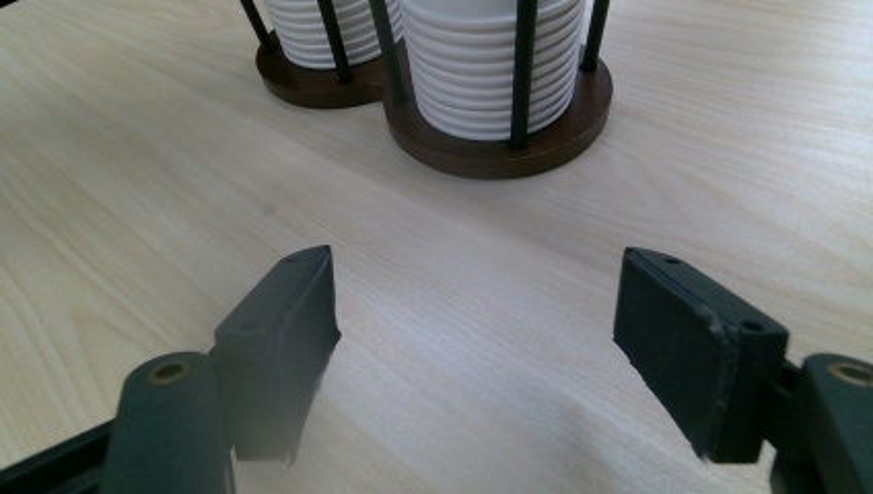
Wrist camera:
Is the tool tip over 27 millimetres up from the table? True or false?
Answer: True
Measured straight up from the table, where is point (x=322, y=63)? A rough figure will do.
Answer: 15 millimetres
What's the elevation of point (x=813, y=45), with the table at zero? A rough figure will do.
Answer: 0 millimetres
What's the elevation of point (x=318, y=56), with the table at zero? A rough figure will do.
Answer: 19 millimetres
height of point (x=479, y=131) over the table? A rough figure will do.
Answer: 18 millimetres
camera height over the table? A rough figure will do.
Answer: 139 millimetres
